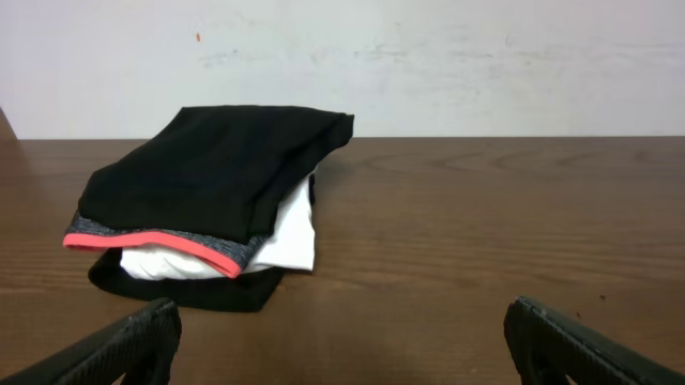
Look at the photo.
Question: Relative to the hand, does the black fabric near (203, 182) fall on the left or right? Tell me briefly.
Answer: left

Question: How far apart are the fingertips and the red strip? A rough figure will do. Tell me briefly.
Answer: Around 29 cm to the red strip.

Question: The black fabric near (203, 182): how far in front of the fingers, along the direction the hand points? A rough figure will do. Tell me briefly.
Answer: Approx. 20 cm.

